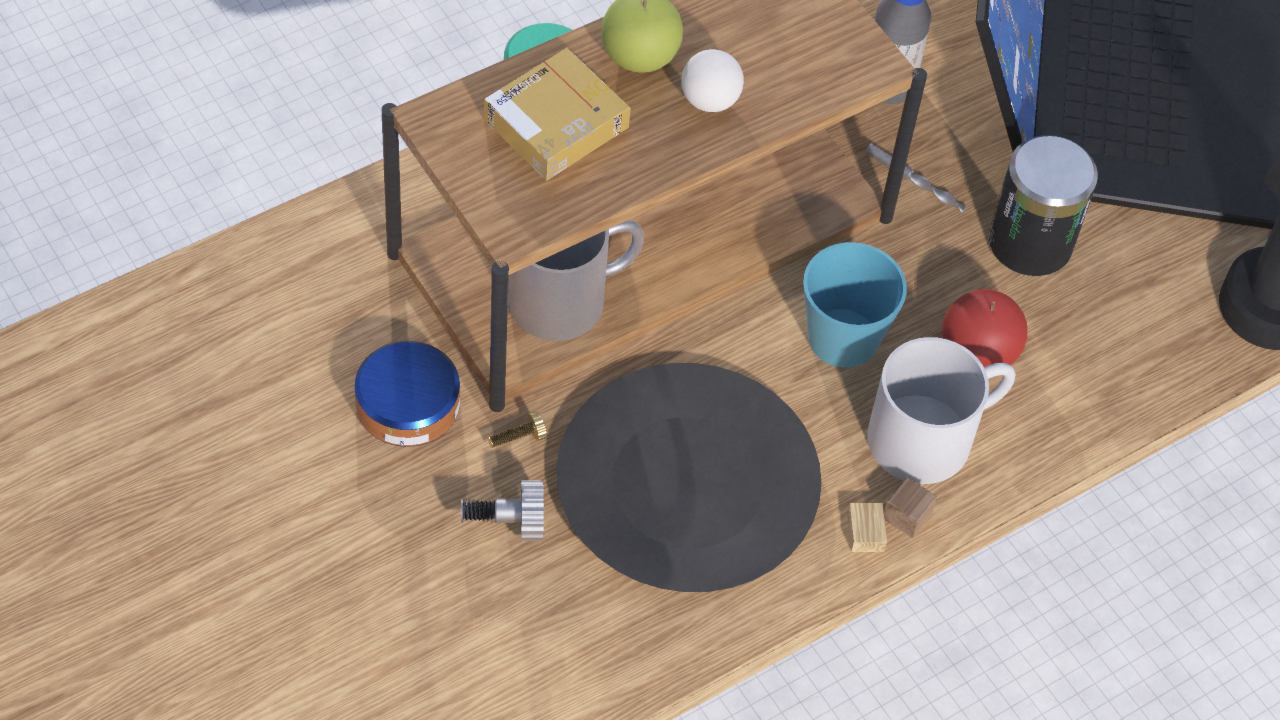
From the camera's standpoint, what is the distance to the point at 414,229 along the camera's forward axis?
2202mm

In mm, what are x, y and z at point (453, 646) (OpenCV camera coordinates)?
(-144, 222, 1989)

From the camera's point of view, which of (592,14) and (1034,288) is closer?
(1034,288)

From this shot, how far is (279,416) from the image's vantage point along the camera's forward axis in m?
2.093

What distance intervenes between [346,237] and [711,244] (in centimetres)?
31.1

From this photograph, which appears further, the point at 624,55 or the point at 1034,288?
the point at 1034,288

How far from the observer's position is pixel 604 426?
2.093 metres

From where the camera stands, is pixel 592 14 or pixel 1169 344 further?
pixel 592 14

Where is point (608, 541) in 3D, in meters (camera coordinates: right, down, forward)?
(-0.025, 0.144, 2.033)

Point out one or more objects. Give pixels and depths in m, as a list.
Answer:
- bolt (513, 510): 2.021 m
- block (867, 527): 2.049 m

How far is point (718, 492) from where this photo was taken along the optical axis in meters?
2.074

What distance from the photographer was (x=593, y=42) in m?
2.070

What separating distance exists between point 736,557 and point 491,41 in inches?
54.21

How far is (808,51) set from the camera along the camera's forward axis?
207.8 cm

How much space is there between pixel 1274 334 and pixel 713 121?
52.1cm

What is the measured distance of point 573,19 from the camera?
3291 mm

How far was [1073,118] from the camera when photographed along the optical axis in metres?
2.295

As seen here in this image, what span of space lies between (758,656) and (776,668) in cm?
81.6
